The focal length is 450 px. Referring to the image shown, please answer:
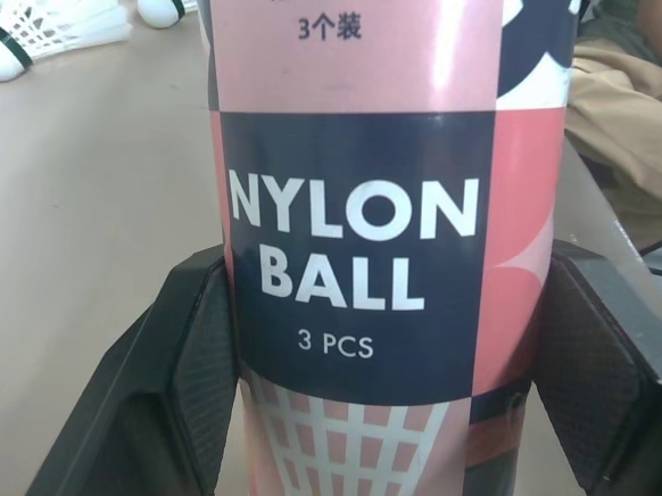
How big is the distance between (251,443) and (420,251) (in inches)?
2.16

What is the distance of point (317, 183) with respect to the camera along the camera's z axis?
6.1cm

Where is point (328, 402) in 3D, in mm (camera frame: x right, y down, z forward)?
(0, 24, 70)

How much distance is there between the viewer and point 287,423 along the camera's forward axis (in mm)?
76

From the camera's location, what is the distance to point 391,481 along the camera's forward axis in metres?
0.07

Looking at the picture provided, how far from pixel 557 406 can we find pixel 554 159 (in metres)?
0.04

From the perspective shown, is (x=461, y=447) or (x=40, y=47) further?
(x=40, y=47)

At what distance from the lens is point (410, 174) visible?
58 millimetres

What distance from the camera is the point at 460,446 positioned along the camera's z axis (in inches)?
2.82

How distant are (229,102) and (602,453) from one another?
73mm

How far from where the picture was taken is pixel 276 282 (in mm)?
67

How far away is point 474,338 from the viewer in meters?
0.07

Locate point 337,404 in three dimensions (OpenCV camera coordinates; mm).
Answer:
(1, 24, 69)

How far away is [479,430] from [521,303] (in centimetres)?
2.2

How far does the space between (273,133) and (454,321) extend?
0.04 metres

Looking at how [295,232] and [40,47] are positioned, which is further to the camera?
[40,47]

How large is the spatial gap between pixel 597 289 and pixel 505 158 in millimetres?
25

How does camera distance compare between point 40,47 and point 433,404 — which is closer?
point 433,404

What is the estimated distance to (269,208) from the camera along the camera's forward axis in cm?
6.5

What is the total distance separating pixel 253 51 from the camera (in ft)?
0.20

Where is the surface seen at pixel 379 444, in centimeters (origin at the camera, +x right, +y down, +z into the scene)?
(0.8, 3.0, 7.0)
